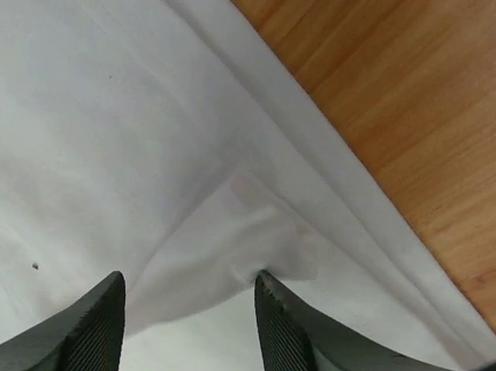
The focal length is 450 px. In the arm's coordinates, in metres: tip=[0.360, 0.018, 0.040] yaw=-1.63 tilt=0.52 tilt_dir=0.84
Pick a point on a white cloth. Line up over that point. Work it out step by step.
White cloth: pixel (75, 113)
Spot straight below the gripper: (213, 252)
Error right in the image ≈ -0.055 m
Error up in the image ≈ 0.046 m
Image right, in the arm's axes = (cos(yaw), sin(yaw)) = (cos(-1.63), sin(-1.63)) = (-0.059, -0.998)
Image up, in the arm's axes = (-sin(yaw), cos(yaw)) = (0.998, -0.059)
Move = error right × image right + error up × image up = -0.055 × (-0.059, -0.998) + 0.046 × (0.998, -0.059) = (0.049, 0.052) m
Target = tip + move = (0.360, 0.018) + (0.049, 0.052) = (0.409, 0.070) m
Length of the move = √(0.049² + 0.052²) = 0.071 m
Lined up before moving (within 0.02 m)? 0.071 ≥ 0.02, so no
